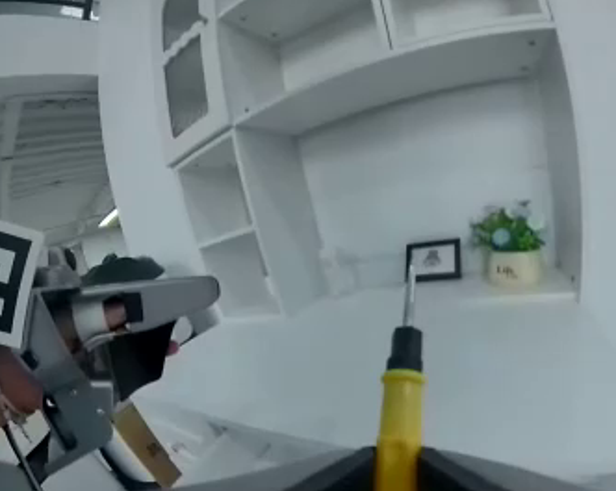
distance from camera to the handle at (390, 475)?
roughly 79 millimetres
The spot at (145, 271) — depth?
roughly 1124 millimetres
From where the camera stands, is the spot at (242, 256) or the spot at (186, 115) closer?
the spot at (186, 115)
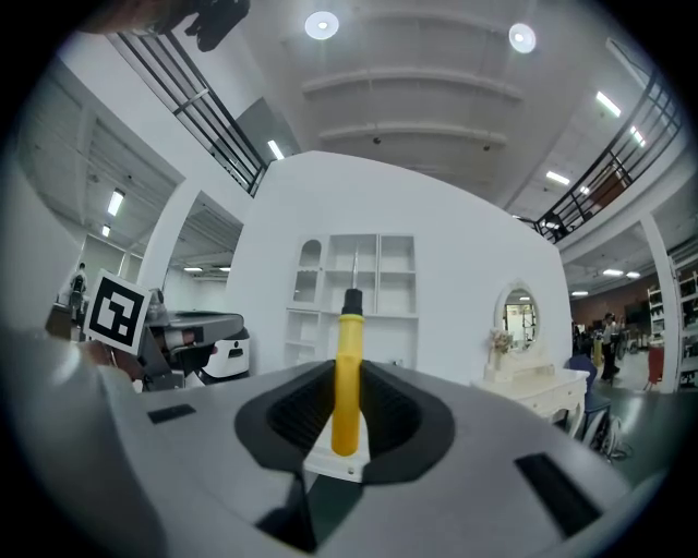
distance from camera to the screwdriver at (345, 371)?
roughly 102 millimetres
The spot at (257, 162) — depth?
roughly 2226 millimetres
From where the camera stands, is the spot at (230, 332) or the spot at (454, 229) closer?
the spot at (230, 332)
